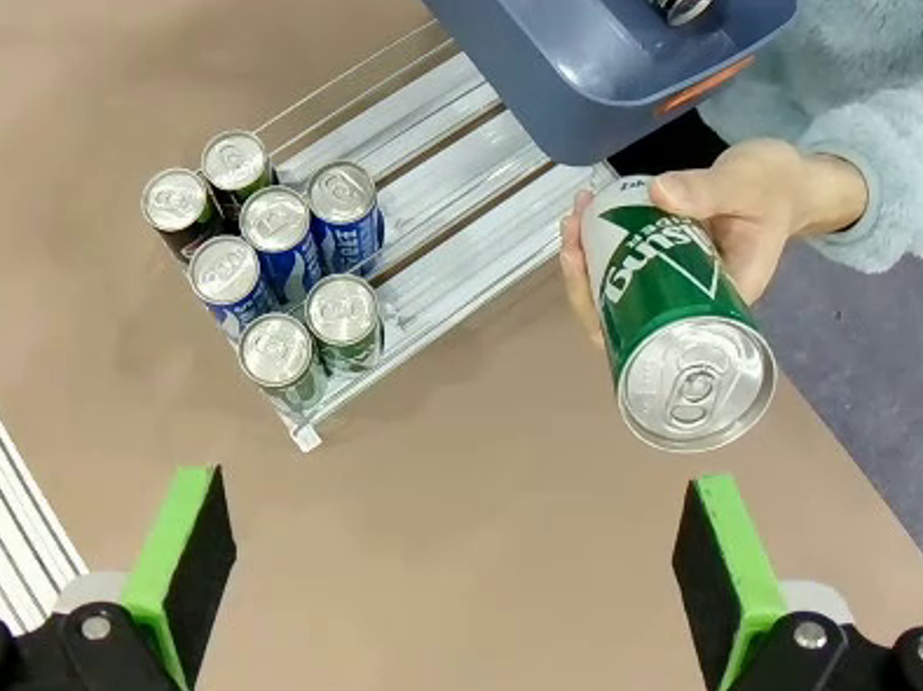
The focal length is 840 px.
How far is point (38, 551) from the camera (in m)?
0.770
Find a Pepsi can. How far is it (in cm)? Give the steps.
Location: (343, 200)
Edges: (314, 227), (380, 212)
Size in pixels = sqrt((380 - 314)**2 + (227 - 212)**2) = 68 px
True size ~ 5.0 cm
Depth = focal length * true size / size in pixels = 840 * 5.0 / 68 = 61.8 cm
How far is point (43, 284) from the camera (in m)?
0.729
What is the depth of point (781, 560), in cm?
67.2
